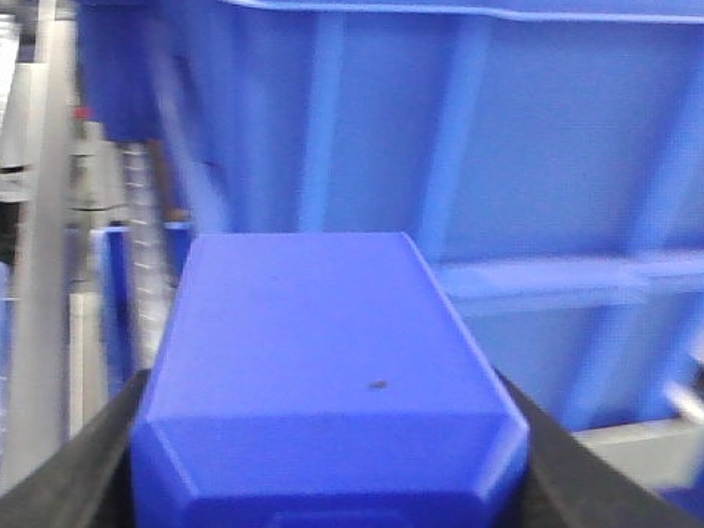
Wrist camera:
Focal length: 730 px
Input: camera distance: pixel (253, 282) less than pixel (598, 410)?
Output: yes
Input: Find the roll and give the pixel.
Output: no roll in view
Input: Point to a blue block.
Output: (313, 353)
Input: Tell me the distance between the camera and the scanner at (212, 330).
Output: not in frame
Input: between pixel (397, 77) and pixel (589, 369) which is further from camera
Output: pixel (589, 369)
